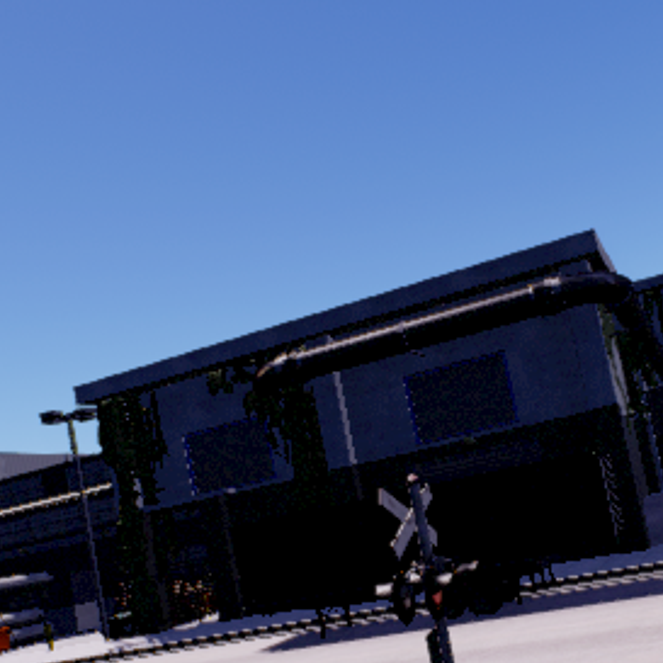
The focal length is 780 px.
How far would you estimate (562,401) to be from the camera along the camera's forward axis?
25958 mm

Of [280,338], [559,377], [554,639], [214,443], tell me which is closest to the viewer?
[554,639]

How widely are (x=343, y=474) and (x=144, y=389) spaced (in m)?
9.83

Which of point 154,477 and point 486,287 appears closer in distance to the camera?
point 486,287

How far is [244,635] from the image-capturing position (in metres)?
24.9

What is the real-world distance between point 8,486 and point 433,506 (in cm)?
4160

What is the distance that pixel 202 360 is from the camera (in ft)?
104

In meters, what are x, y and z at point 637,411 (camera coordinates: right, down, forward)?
(13.92, 3.65, 33.48)

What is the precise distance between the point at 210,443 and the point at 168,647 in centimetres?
881

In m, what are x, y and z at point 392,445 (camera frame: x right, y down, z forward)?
(2.35, 4.37, 28.67)

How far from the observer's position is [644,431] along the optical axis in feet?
109

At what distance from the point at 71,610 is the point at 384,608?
2976cm

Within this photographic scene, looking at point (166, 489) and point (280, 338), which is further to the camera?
point (166, 489)

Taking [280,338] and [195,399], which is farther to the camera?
[195,399]

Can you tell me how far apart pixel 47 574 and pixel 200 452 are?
67.6ft

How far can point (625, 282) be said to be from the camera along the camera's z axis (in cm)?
2537

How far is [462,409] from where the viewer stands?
27.7 meters

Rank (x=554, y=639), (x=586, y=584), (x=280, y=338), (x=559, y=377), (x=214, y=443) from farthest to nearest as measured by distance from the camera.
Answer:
(x=214, y=443) > (x=280, y=338) > (x=559, y=377) > (x=586, y=584) > (x=554, y=639)

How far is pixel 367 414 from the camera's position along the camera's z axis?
29.3 m

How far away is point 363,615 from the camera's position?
23087 mm

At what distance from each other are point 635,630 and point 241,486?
20.6m

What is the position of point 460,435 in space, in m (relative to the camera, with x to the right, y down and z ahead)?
(4.72, 3.86, 27.49)

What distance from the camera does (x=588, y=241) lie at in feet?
83.0
